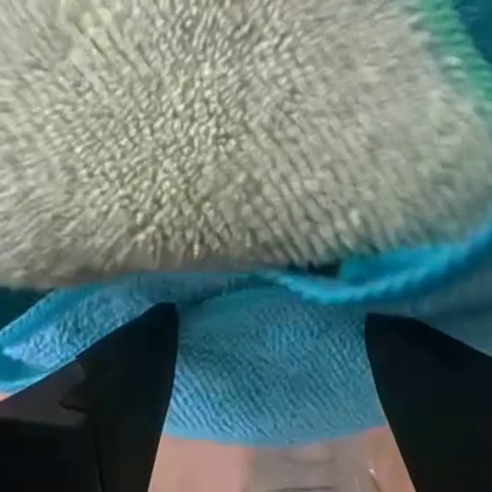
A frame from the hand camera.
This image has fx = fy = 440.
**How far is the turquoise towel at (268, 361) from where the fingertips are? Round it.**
1 centimeter.

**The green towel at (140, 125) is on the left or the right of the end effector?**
Left.

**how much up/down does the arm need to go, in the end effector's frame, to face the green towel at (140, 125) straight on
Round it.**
5 centimeters up.

